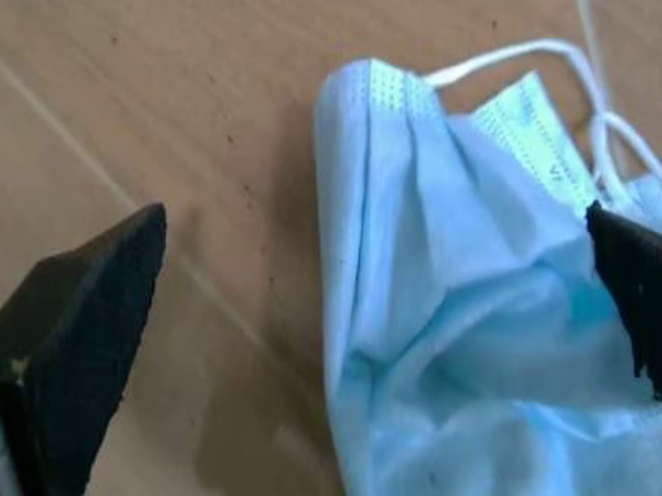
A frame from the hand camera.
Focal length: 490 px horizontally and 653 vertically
Determine whether the floor at <70, 41> or the light blue mask at <480, 360> is closer to the camera. -> light blue mask
how far the floor at <70, 41> from the light blue mask at <480, 360>
In centimetres, please. Roughly is fine. Leave out the unit. -> 18
What's the length of the vector from the spot at pixel <223, 408> to the spot at pixel <568, 160>? In centimetres, please. Roughly is fine. Leave out the unit. -> 13
Along the viewing direction, how far away is the spot at pixel <50, 486>? In centimetres, please. Roughly is fine. Leave out the unit. -> 8
how far is the spot at pixel <50, 486> from the spot at pixel <483, 466> in real life
In centimetres, please. Roughly is fine. Leave out the unit. -> 10
